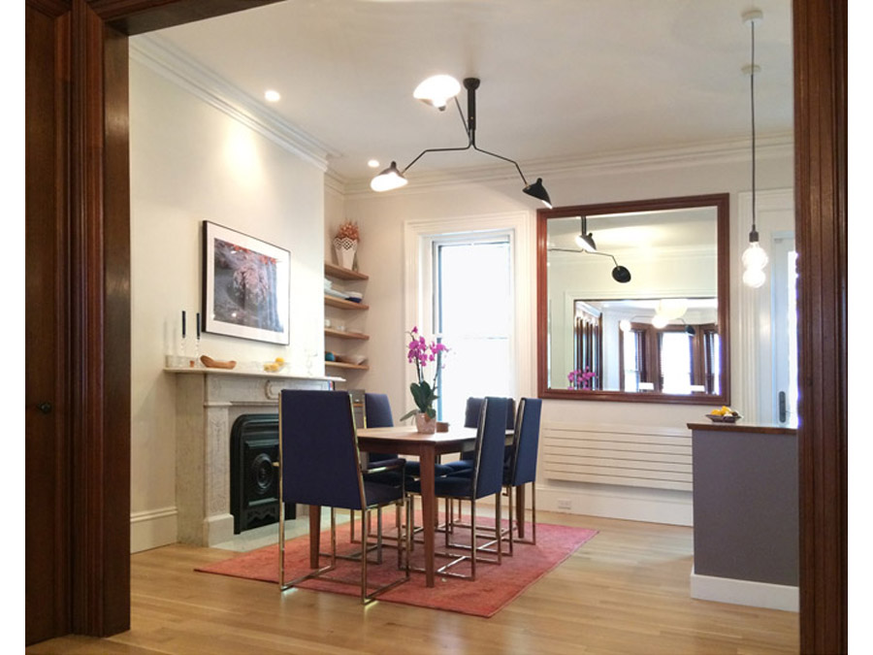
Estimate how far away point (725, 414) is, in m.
3.59
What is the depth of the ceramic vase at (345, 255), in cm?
649.2
